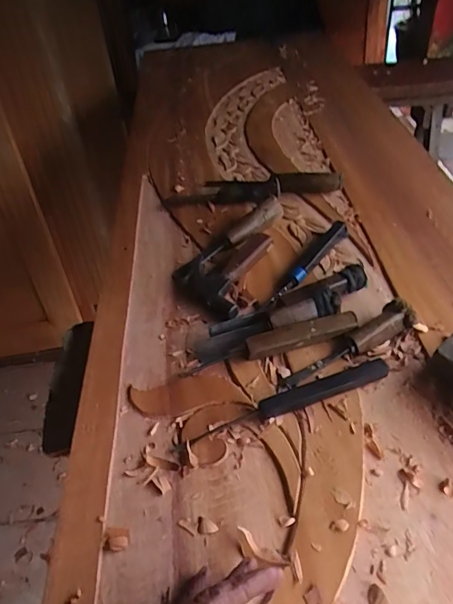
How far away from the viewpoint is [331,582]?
364 millimetres

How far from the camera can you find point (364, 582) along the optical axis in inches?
14.35

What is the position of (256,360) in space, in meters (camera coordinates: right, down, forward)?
(0.036, 0.070, 0.526)

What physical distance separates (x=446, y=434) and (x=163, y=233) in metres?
0.500

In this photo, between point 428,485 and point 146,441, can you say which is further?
point 146,441

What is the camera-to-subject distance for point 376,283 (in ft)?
1.978

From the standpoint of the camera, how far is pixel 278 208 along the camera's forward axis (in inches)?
27.03

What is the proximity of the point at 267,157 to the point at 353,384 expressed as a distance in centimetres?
53.5

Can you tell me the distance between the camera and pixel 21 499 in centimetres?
133.3

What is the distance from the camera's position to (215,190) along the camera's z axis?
781 mm

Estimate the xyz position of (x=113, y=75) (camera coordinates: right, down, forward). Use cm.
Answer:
(-38.9, -78.1, 152.8)

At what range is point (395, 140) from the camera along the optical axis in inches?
36.64

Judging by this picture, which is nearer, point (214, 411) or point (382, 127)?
point (214, 411)

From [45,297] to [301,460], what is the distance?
1.432 m

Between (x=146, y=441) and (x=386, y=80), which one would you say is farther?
(x=386, y=80)

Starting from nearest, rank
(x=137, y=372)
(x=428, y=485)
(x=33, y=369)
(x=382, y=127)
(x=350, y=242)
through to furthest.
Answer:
(x=428, y=485), (x=137, y=372), (x=350, y=242), (x=382, y=127), (x=33, y=369)

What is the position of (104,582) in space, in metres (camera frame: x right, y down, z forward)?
(-0.104, 0.239, 0.377)

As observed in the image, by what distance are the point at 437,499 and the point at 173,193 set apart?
625 millimetres

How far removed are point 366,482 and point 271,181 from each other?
508 mm

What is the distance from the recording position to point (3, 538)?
1.267 m

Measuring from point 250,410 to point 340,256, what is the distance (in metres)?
0.292

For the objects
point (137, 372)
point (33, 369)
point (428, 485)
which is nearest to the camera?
point (428, 485)

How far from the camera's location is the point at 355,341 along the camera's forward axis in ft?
1.686
